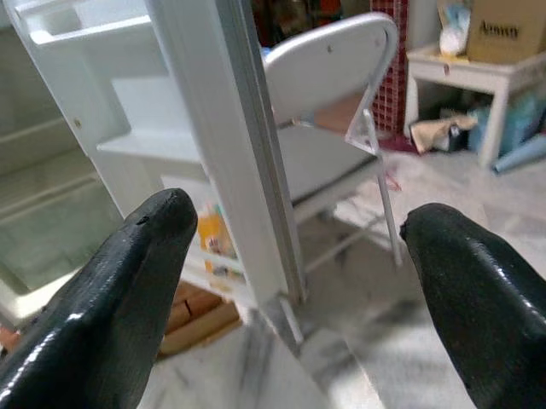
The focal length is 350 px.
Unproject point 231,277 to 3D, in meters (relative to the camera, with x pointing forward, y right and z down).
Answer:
(0.710, -0.085, 0.162)

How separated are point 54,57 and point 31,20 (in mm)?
61

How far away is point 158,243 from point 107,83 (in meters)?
0.692

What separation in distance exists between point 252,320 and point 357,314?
0.314 metres

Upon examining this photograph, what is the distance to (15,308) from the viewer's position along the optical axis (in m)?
0.895

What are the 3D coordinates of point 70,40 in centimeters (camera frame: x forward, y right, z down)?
(50.3, -30.2, -24.0)

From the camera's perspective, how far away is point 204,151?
0.498 metres

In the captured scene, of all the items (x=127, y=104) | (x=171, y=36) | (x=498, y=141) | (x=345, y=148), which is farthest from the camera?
(x=498, y=141)

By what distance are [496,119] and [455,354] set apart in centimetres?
153.9

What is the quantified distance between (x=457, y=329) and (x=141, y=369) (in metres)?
0.069

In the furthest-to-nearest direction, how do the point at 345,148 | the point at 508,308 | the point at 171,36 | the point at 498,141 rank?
the point at 498,141 → the point at 345,148 → the point at 171,36 → the point at 508,308

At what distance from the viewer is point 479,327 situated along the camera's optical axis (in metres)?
0.068

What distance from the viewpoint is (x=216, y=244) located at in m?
0.712

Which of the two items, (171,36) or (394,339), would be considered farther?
(394,339)

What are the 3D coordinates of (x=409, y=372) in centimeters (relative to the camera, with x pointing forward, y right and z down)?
(83.0, 34.2, 42.8)

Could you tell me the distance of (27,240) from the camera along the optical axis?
0.893 meters

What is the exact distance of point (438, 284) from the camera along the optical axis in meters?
0.082

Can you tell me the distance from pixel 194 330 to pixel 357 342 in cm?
46.3

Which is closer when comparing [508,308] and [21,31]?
[508,308]

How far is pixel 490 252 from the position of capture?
69mm

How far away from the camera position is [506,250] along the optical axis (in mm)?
69

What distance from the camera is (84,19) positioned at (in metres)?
0.572

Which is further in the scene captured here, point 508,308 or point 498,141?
point 498,141
